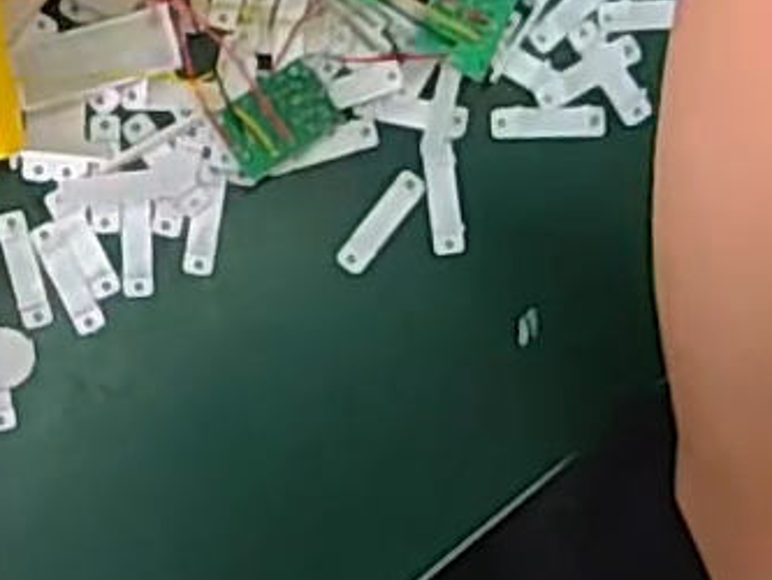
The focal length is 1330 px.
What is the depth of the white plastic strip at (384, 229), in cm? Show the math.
Edges: (417, 175), (344, 271)
Physical size: about 3.9 cm
Size in pixels = sqrt((417 - 344)^2 + (271 - 175)^2) = 121 px
Depth = focal length * physical size / size in pixels = 1330 * 3.9 / 121 = 42.9 cm
